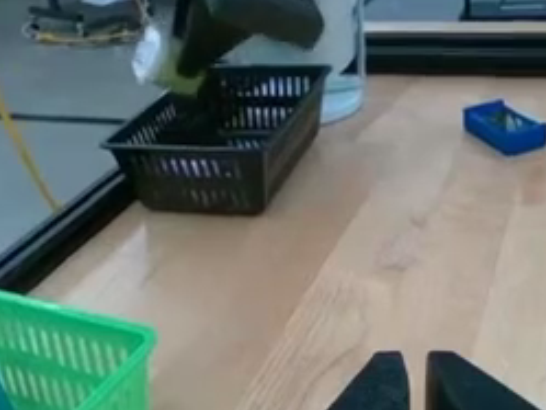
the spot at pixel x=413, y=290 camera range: 366 mm
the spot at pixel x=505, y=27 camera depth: 683 mm
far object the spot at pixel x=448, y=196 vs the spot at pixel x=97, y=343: the spot at pixel x=448, y=196
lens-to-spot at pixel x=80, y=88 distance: 3336 mm
